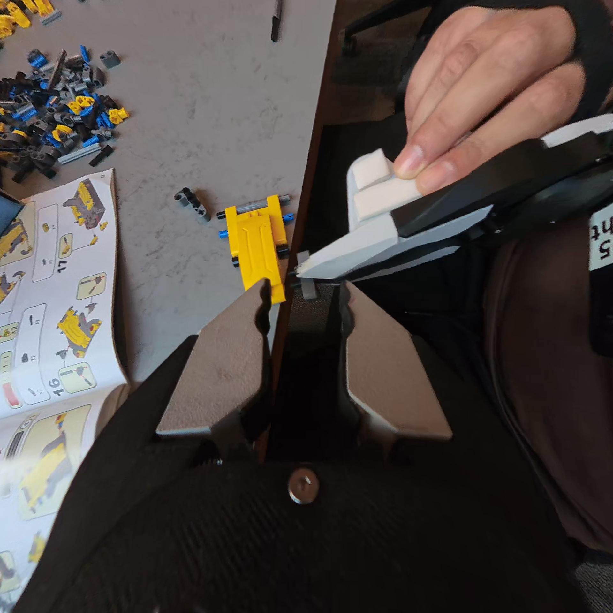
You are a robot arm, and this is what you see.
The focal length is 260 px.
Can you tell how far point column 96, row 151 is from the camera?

9 in or so.

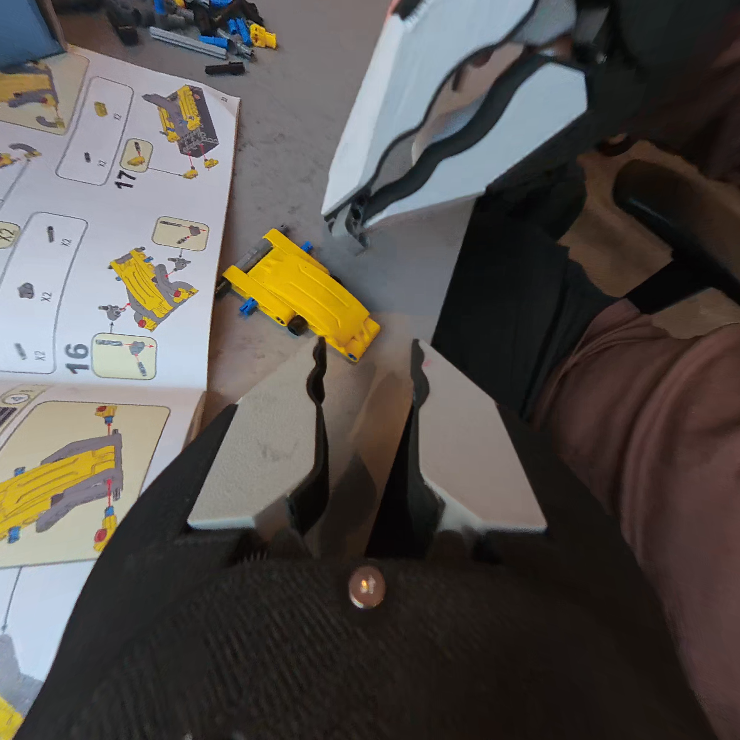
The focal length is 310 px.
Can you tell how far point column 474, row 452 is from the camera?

3 in or so.

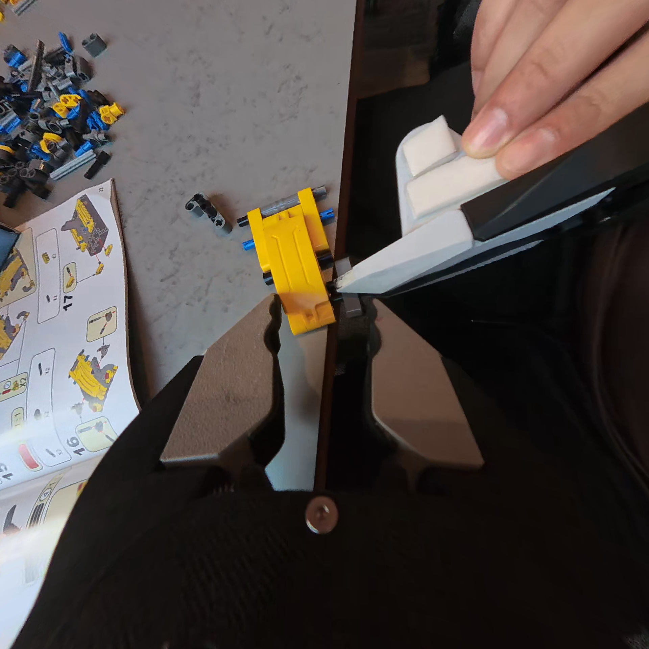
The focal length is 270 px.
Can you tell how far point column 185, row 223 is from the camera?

7 in or so.

